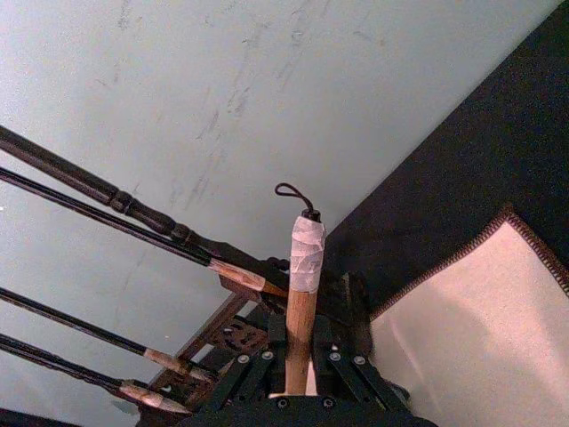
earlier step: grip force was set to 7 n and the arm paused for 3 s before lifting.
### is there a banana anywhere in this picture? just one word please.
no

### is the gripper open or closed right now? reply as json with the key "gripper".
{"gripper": "closed"}

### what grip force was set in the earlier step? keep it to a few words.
7 n

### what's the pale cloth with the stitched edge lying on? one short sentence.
it's lying on a black surface.

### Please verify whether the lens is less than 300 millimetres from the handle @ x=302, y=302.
yes

